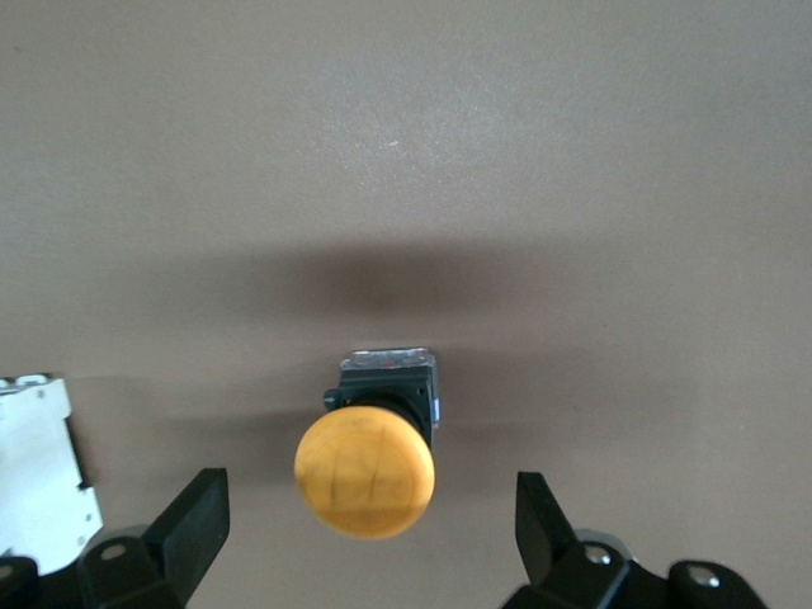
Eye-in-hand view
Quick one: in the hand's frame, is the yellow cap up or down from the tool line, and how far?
Move 0.8 inches up.
